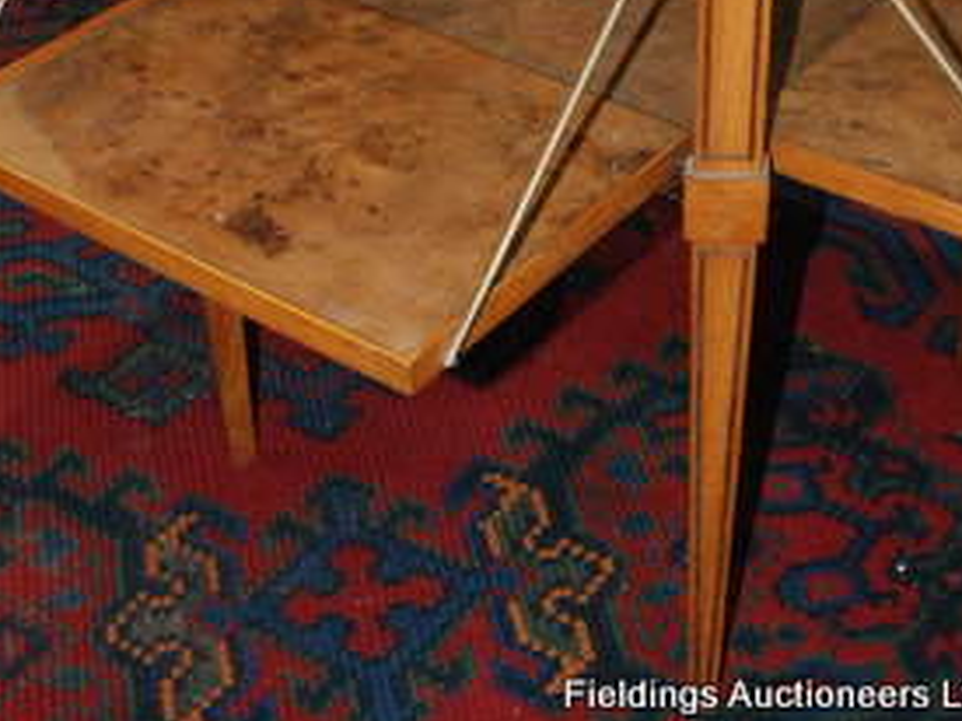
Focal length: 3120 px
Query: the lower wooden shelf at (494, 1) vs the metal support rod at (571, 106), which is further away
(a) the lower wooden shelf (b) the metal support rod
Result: a
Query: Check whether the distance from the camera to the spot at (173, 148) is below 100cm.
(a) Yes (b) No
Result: b
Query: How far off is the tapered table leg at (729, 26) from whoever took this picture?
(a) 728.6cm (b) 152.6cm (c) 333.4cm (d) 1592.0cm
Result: b
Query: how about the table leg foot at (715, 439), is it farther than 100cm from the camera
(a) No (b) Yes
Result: b
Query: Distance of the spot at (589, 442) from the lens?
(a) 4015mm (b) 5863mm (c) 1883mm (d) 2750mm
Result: c
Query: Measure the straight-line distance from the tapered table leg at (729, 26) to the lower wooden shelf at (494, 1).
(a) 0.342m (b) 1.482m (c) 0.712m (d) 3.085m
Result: a
